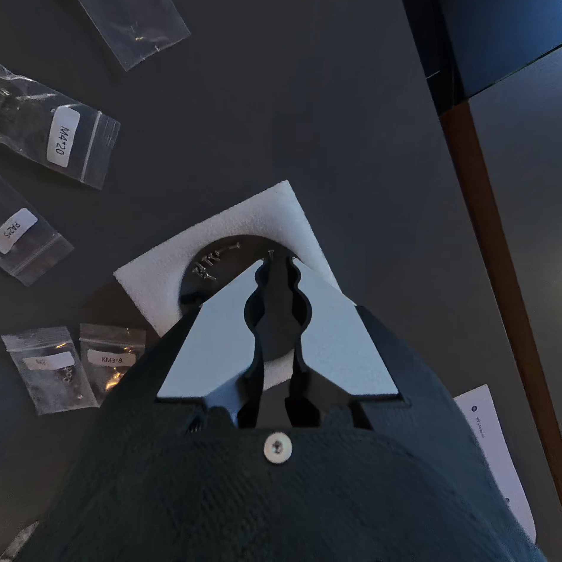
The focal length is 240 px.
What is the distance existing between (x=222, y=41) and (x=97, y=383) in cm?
22.6

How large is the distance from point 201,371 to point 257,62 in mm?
164

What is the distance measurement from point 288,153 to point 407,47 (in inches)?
3.64

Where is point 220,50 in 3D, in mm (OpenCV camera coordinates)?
(-33, -127, 133)

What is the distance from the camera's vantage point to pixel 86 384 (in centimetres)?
16.5

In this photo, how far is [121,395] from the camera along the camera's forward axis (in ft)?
0.210

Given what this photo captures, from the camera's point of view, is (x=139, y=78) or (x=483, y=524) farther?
(x=139, y=78)

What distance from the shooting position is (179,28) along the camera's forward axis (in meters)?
0.128

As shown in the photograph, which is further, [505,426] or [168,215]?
[505,426]

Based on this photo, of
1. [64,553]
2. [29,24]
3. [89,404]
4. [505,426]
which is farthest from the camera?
[505,426]

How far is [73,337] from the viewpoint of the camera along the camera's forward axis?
0.158m

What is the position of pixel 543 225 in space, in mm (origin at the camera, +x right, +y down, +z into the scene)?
(195, -41, 176)

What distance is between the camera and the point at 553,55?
15.1 cm

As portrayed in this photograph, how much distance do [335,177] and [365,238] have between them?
46mm

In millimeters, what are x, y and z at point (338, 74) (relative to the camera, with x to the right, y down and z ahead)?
(34, -122, 142)

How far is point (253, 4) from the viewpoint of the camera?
0.427 feet

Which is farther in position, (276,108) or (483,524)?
(276,108)

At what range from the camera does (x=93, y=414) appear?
171 mm

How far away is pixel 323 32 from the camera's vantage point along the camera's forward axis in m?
0.136

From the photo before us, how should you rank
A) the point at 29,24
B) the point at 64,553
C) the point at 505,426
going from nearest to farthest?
the point at 64,553 → the point at 29,24 → the point at 505,426

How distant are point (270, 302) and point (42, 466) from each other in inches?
8.13

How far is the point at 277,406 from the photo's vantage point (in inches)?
7.36

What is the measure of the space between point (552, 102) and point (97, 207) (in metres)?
0.298
